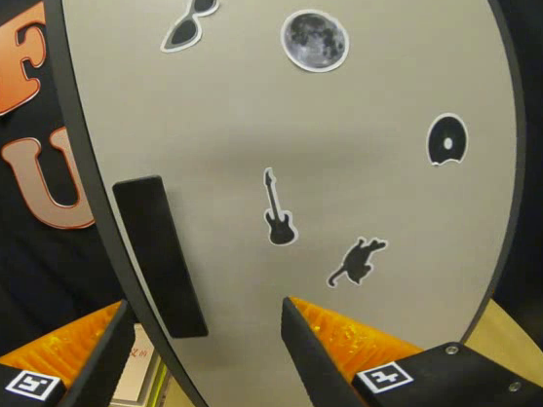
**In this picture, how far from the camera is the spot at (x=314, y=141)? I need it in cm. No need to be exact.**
Depth: 21 cm.

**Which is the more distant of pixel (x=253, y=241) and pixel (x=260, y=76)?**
I'd go with pixel (x=253, y=241).

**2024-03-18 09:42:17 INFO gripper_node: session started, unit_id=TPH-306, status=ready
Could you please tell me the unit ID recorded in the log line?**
The unit ID recorded in the log line is TPH-306.

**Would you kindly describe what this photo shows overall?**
A pale grey panel, which looks like a door, fills most of the view and has a dark bar on its left side and several stickers on it. Large letters can be seen against a dark background at the left. The two fingers of a gripper reach in from the bottom of the photo.

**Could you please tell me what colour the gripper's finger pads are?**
Orange.

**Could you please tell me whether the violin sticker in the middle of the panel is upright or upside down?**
It's a guitar rather than a violin, and it's upright.

